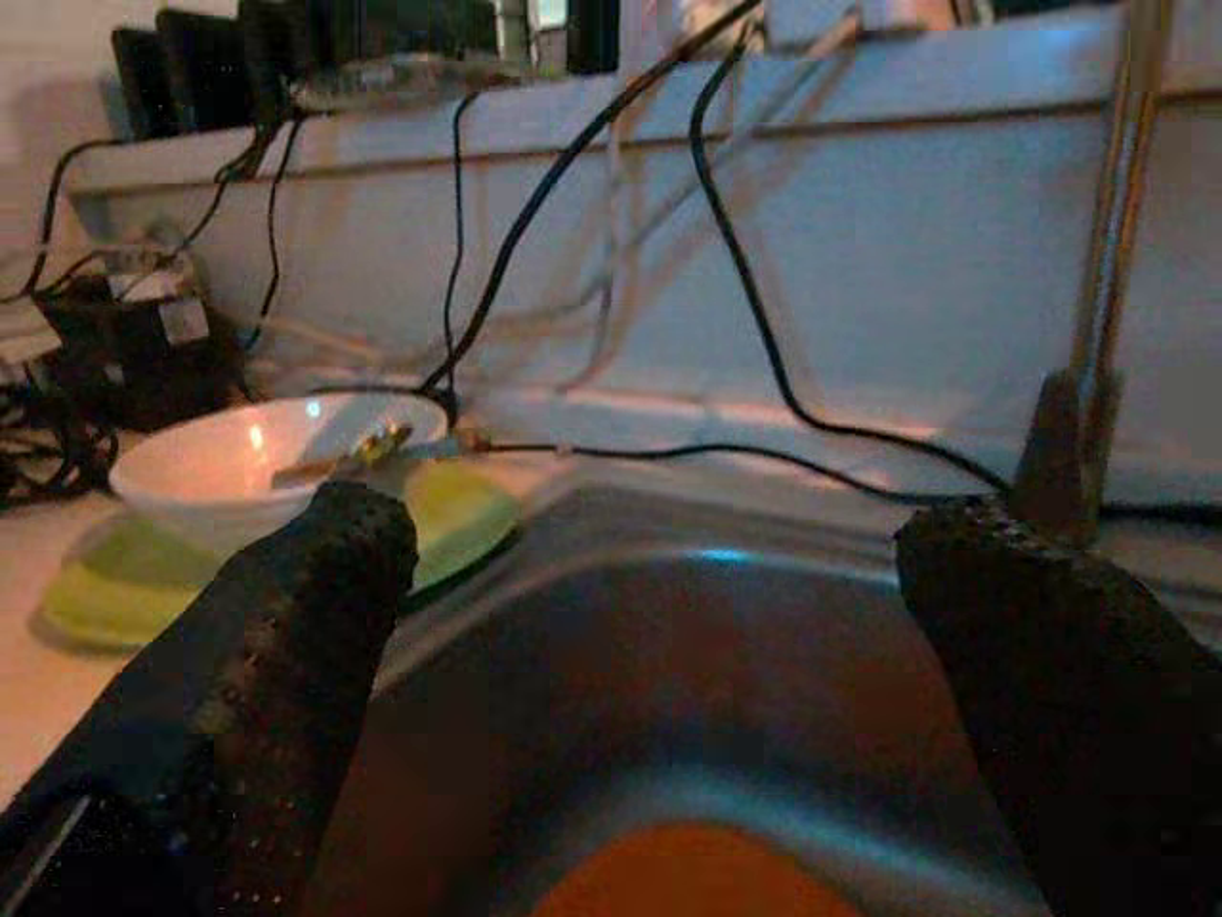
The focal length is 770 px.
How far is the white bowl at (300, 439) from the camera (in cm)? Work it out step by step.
Real size ≈ 14.8 cm
Opposite edges: (148, 516), (392, 394)
Size in pixels = √((392 - 148)² + (516 - 394)²) = 273 px
Depth = focal length × real size / size in pixels = 770 × 14.8 / 273 = 41.7 cm
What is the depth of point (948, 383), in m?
0.40
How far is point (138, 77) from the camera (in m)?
0.71
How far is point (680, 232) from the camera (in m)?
0.44
